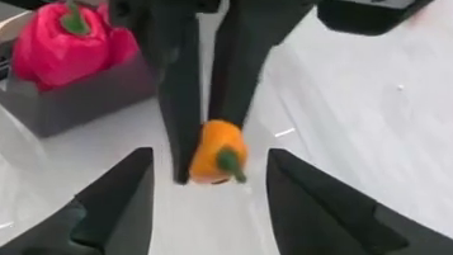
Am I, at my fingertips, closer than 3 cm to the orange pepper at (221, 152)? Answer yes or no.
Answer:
Yes
